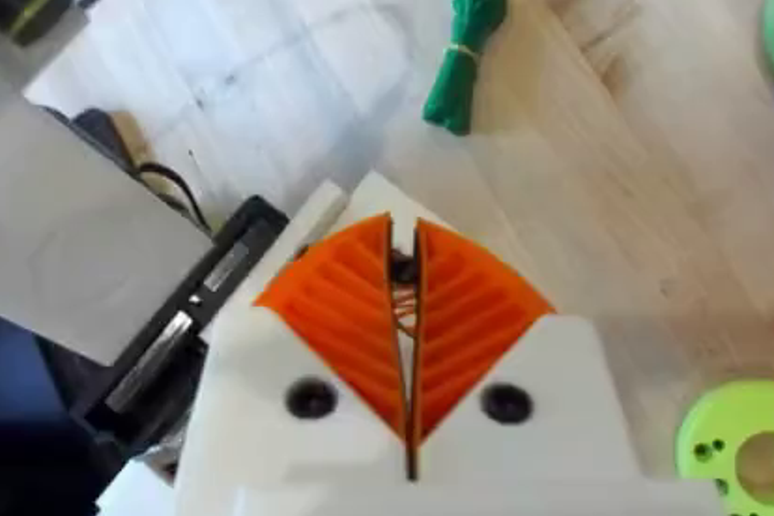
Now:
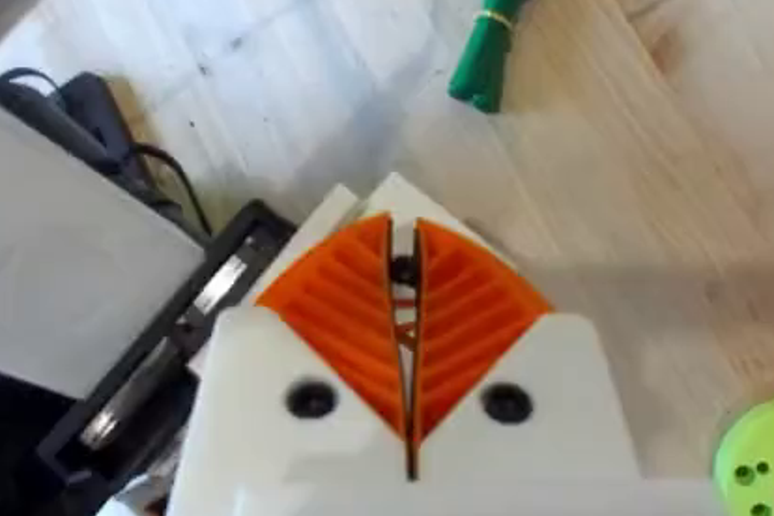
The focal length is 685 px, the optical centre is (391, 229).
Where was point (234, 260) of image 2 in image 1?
[238, 245]
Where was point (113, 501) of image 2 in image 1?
[132, 462]
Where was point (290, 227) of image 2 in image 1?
[284, 218]
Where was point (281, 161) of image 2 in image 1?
[272, 182]
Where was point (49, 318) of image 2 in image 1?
[83, 292]
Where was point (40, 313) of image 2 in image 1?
[76, 286]
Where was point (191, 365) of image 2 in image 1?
[202, 336]
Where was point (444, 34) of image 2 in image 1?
[417, 67]
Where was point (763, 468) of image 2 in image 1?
[719, 445]
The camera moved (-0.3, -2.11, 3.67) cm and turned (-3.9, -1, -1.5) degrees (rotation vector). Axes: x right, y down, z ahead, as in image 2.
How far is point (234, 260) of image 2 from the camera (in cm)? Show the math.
Same point in image 1: (238, 245)
Lens distortion: small
Without the rotation = (238, 245) rotated by (3.9, 1, 1.5) degrees = (251, 195)
Shift in y = 195 - 260 = -65 px
Pixels from centre = 195 - 229 = -34 px
Depth = (focal length × move down - pixels from centre × move ahead) / shift = (685 × (-2.11) - (-34) × 3.67) / (-65) = (-1445.35 - (-124.78)) / (-65) = -1320.57 / (-65) = 20.3 cm
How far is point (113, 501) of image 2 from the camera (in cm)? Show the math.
Same point in image 1: (132, 462)
Lens distortion: small
Without the rotation = (132, 462) rotated by (3.9, 1, 1.5) degrees = (145, 403)
Shift in y = 403 - 501 = -98 px
Pixels from centre = 403 - 229 = 174 px
Depth = (focal length × move down - pixels from centre × move ahead) / shift = (685 × (-2.11) - 174 × 3.67) / (-98) = (-1445.35 - 638.58) / (-98) = -2083.93 / (-98) = 21.3 cm
